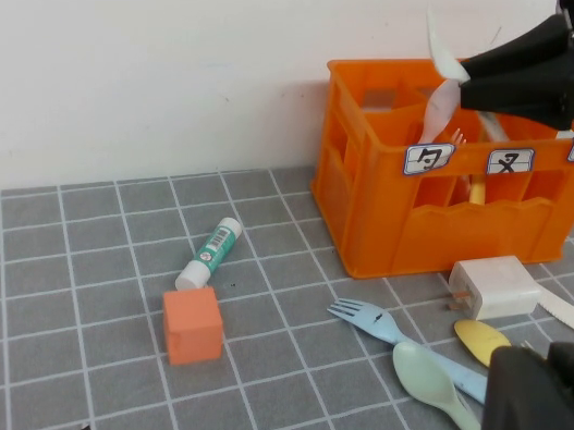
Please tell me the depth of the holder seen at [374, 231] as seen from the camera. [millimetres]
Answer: The camera is 519 millimetres from the holder seen at [374, 231].
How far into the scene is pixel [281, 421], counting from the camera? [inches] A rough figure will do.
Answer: About 17 inches.
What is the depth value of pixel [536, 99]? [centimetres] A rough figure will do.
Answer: It's about 44 centimetres away.
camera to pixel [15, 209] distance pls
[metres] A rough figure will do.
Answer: About 0.59 metres.
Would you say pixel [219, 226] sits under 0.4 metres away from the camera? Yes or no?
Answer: No
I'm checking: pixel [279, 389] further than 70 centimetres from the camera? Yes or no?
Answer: No
